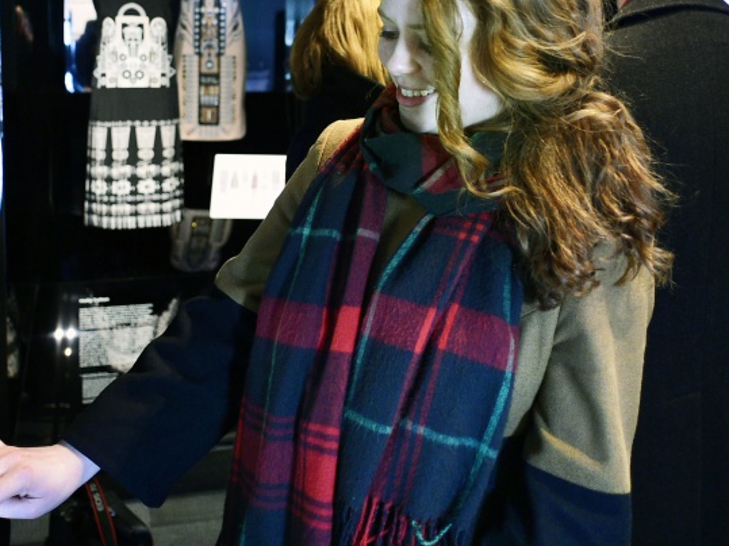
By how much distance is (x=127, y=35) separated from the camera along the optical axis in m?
3.32

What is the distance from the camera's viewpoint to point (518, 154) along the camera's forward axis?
1032 millimetres

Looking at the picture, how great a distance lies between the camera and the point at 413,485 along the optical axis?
105 cm

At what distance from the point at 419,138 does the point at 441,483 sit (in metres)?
0.40

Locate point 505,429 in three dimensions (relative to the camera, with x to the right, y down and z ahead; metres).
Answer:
(0.16, 0.18, 1.07)

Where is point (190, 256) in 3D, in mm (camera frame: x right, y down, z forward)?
(-721, -71, 3632)

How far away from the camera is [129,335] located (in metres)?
3.51

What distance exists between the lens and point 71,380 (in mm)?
3389

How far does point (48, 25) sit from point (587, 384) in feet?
9.33

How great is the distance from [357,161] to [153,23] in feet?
8.15

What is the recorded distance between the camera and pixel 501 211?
105 cm

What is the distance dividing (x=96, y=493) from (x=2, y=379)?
672 millimetres

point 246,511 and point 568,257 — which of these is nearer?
point 568,257

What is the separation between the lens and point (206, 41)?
3490 mm

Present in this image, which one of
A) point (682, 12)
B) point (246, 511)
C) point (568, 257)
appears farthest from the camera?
point (682, 12)

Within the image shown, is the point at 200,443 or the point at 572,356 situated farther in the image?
the point at 200,443

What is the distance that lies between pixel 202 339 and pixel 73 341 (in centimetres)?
241

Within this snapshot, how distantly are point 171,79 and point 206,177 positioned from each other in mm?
447

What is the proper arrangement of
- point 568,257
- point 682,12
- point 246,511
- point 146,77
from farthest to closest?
1. point 146,77
2. point 682,12
3. point 246,511
4. point 568,257

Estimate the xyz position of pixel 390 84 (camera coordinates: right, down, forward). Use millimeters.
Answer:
(35, -256, 1195)

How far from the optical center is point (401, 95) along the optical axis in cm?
107

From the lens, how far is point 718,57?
168cm
